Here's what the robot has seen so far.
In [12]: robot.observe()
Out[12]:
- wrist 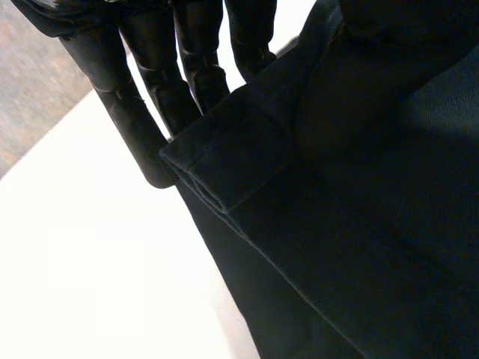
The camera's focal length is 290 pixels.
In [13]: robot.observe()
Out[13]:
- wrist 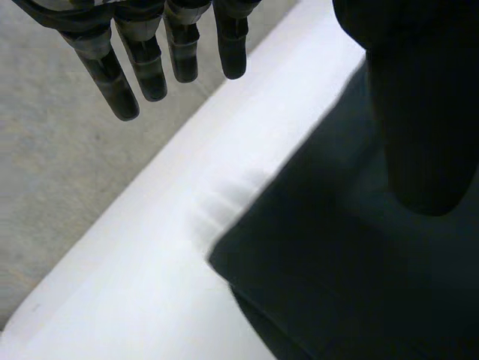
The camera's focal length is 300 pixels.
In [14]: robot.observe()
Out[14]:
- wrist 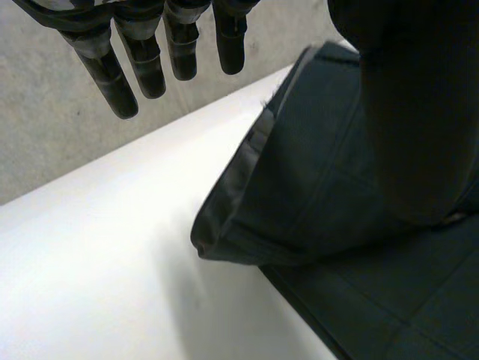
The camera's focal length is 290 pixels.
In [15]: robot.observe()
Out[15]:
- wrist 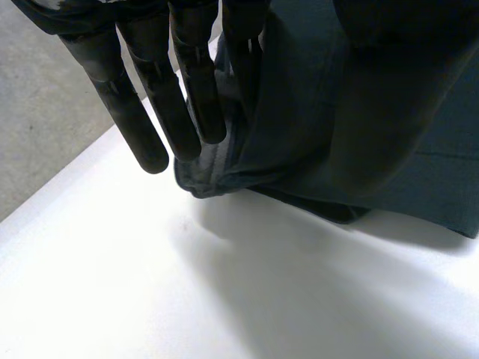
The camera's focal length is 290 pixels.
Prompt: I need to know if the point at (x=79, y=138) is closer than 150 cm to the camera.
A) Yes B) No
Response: A

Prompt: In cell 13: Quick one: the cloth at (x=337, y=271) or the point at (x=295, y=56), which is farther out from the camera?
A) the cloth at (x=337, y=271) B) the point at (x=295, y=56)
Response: B

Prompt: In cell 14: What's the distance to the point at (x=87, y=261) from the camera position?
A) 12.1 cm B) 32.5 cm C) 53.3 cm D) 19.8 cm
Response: B

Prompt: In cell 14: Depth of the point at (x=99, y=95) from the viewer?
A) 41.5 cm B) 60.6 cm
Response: B

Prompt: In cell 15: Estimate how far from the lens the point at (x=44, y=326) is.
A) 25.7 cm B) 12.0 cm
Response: A

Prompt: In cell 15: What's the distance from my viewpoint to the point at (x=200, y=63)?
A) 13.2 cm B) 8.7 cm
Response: A

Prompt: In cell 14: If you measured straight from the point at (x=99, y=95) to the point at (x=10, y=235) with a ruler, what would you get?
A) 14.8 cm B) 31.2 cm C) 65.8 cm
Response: B

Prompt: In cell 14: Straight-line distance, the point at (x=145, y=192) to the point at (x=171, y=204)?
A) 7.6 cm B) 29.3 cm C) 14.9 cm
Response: A

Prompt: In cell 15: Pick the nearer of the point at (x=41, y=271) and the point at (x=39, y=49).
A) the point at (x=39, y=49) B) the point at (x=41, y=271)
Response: B

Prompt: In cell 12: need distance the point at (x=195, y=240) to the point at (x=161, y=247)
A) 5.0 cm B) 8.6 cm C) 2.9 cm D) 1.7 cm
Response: C

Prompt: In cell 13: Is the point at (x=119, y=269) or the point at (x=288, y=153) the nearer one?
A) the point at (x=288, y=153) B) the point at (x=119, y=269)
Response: A

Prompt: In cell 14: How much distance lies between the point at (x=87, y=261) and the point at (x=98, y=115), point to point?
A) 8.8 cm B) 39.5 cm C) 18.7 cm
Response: B

